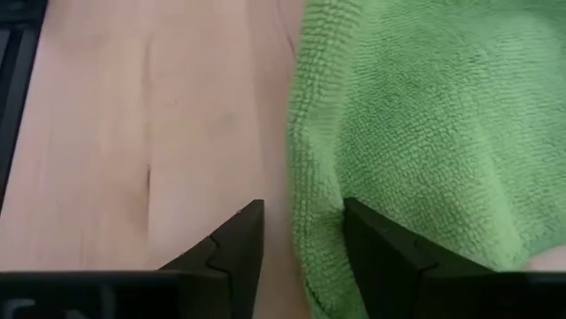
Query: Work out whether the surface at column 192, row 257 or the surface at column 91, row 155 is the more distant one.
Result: The surface at column 91, row 155
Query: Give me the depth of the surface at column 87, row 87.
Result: 12.3 cm
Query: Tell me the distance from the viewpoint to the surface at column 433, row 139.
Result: 11.6 cm
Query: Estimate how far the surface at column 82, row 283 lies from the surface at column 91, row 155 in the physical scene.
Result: 9.3 cm
